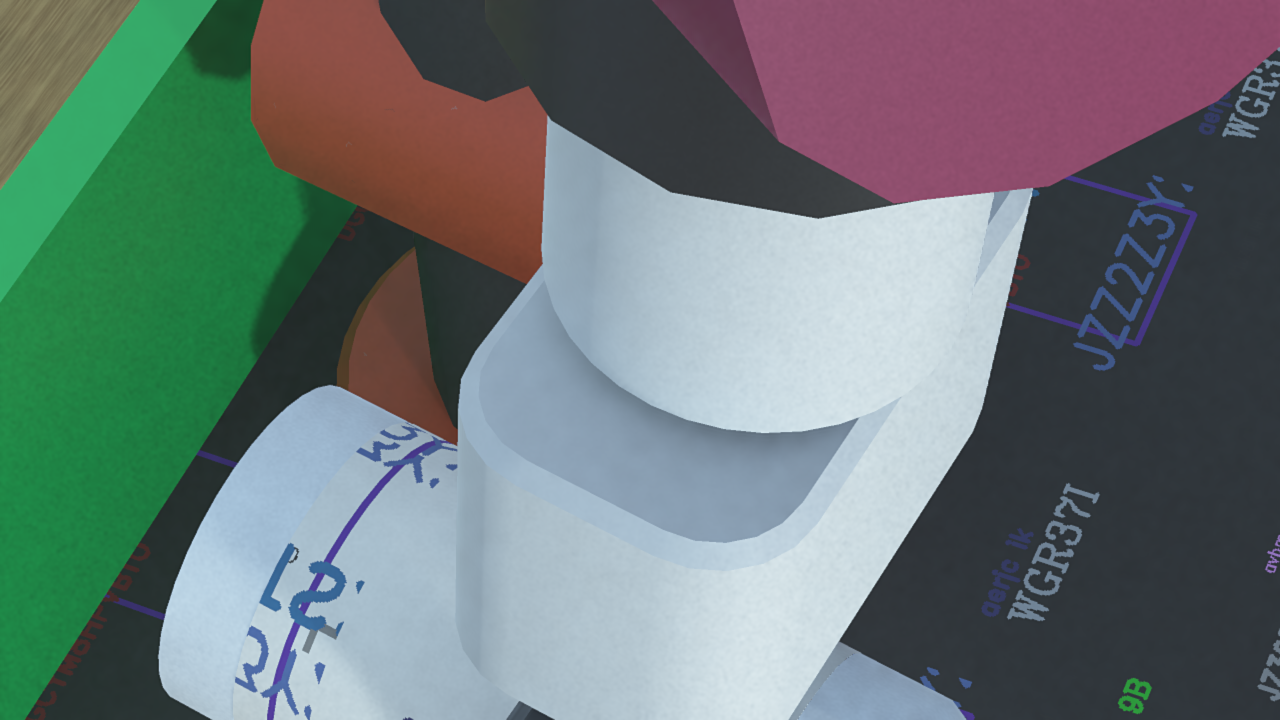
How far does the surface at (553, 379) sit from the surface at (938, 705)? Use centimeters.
It comes to 13.3 cm.

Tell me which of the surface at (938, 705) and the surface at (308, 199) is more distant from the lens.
The surface at (308, 199), I'd say.

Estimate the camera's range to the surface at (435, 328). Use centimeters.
About 93.6 cm.

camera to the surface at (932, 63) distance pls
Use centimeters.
That's 32.2 cm.

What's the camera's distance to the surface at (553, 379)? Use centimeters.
43.5 cm from the camera.

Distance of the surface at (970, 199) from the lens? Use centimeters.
Around 40.7 cm.

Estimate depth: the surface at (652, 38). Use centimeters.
Roughly 36.1 cm.

